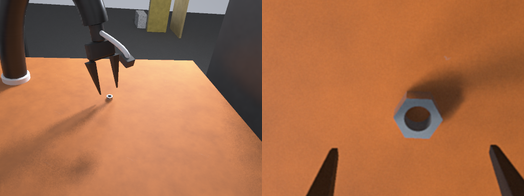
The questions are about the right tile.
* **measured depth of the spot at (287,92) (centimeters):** 16.7
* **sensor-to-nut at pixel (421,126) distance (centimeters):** 16.3
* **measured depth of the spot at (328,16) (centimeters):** 15.3
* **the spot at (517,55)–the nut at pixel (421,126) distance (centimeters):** 5.4
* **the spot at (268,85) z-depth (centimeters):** 16.6
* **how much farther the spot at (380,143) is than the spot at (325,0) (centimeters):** 2.4
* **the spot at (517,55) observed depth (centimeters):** 15.4
